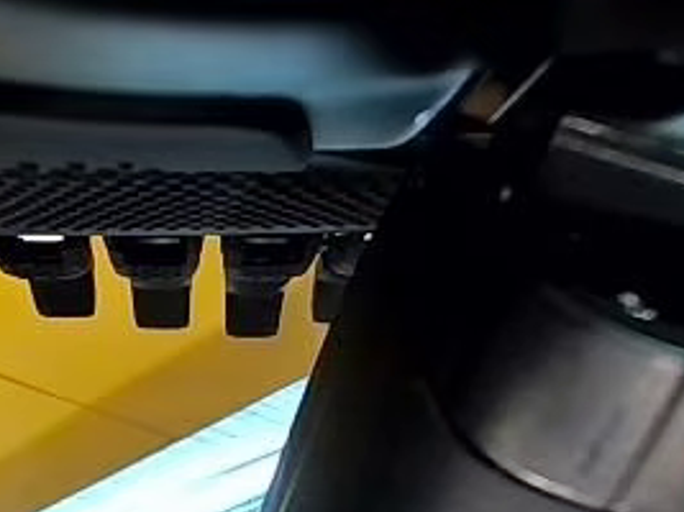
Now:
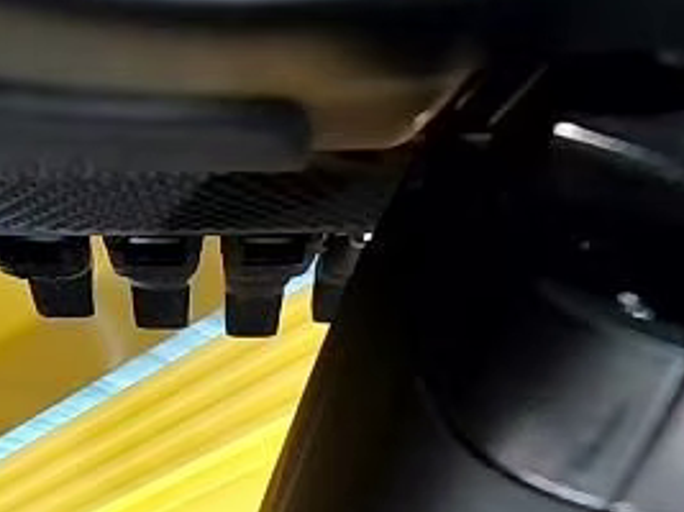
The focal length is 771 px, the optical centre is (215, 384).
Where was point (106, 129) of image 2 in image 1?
on the gripper
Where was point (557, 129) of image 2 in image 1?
on the gripper
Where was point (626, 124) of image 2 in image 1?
on the gripper
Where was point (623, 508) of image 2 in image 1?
on the gripper
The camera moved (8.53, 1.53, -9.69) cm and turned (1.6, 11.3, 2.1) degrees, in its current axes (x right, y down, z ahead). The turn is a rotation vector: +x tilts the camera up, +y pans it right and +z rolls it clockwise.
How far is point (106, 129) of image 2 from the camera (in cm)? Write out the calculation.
Match in image 1: it moves with the camera, so can't triangulate
Estimated depth ≈ 6.1 cm
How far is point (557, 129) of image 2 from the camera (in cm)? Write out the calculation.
Match in image 1: it moves with the camera, so can't triangulate
Estimated depth ≈ 5.7 cm
